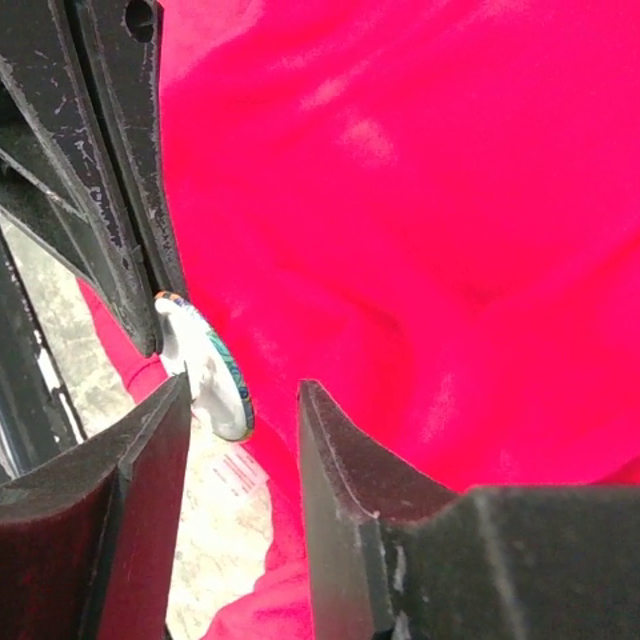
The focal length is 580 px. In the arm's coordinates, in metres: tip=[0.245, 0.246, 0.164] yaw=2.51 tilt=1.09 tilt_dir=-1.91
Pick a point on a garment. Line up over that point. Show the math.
Garment: pixel (492, 186)
Spot straight below the gripper: (242, 389)
Gap right in the image ≈ 0.046 m
Gap up in the image ≈ 0.097 m
Image right, in the arm's axes = (cos(yaw), sin(yaw)) = (cos(2.51), sin(2.51)) = (-0.807, 0.590)
Image up, in the arm's axes = (-sin(yaw), cos(yaw)) = (-0.590, -0.807)
Move = gap right × image right + gap up × image up = 0.046 × (-0.807, 0.590) + 0.097 × (-0.590, -0.807) = (-0.094, -0.051) m
Target = tip + move = (0.245, 0.246) + (-0.094, -0.051) = (0.151, 0.195) m
Distance to move = √((-0.094)² + (-0.051)²) = 0.107 m
Lined up already (within 0.02 m)? 0.107 ≥ 0.02, so no
